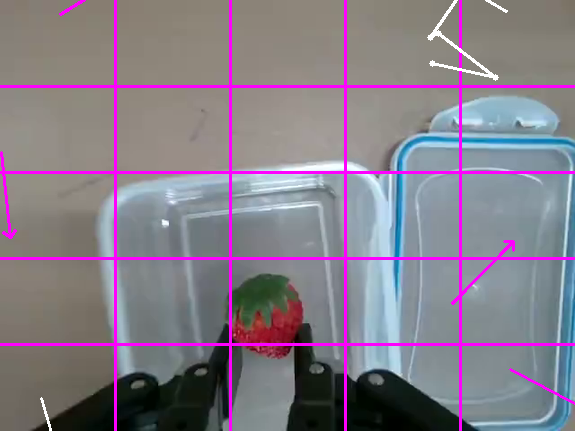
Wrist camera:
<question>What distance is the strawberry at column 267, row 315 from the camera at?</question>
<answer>The camera is 13.4 cm from the strawberry at column 267, row 315.</answer>
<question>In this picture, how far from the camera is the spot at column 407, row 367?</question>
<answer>Approximately 23.0 cm.</answer>
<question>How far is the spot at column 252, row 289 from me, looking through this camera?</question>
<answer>Close to 14.5 cm.</answer>
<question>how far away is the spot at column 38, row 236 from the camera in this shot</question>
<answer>21.2 cm or so.</answer>
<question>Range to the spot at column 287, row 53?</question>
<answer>Roughly 21.1 cm from the viewpoint.</answer>
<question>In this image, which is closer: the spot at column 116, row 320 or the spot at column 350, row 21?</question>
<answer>The spot at column 116, row 320 is in front.</answer>
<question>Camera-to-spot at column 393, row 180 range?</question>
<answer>I'd estimate 21.2 cm.</answer>
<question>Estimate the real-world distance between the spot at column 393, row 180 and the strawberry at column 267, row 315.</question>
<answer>My estimate is 12.3 cm.</answer>
